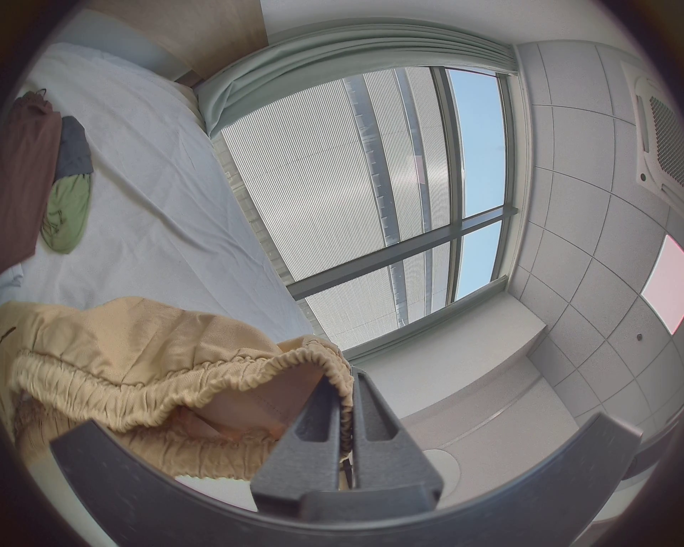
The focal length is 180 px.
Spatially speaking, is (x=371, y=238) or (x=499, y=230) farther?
(x=499, y=230)

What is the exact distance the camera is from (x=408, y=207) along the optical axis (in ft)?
4.65

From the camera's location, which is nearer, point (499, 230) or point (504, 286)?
point (499, 230)

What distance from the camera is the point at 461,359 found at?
1677mm

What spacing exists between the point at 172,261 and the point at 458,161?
187.9 cm

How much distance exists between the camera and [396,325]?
2043mm

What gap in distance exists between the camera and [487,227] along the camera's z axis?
1.72 m

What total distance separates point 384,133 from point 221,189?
1076 millimetres

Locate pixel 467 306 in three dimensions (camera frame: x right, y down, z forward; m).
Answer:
(1.589, 0.404, 2.040)

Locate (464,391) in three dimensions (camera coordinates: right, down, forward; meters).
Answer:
(1.325, 1.272, 1.547)

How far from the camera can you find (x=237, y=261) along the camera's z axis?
76.2 centimetres

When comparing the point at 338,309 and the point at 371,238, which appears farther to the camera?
the point at 338,309

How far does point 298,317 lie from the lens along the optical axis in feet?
4.41

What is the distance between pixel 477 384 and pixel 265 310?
2.29 metres

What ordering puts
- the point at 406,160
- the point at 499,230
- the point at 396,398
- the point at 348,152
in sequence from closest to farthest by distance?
the point at 348,152
the point at 406,160
the point at 396,398
the point at 499,230

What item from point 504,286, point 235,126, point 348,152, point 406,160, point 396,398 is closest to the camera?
point 235,126

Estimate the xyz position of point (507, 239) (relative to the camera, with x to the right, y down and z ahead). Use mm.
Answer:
(2118, -443, 1835)

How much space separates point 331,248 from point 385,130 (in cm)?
94.9

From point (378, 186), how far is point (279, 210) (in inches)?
28.62

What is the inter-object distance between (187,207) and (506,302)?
3.19 metres

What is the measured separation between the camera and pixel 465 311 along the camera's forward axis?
2.06 m

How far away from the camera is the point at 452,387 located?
4.945ft

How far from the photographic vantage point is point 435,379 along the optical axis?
1624 millimetres
